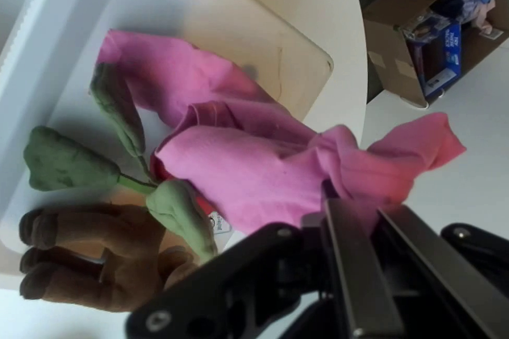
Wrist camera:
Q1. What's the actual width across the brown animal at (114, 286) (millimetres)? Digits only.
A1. 102

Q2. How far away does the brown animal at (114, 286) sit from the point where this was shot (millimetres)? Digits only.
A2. 373

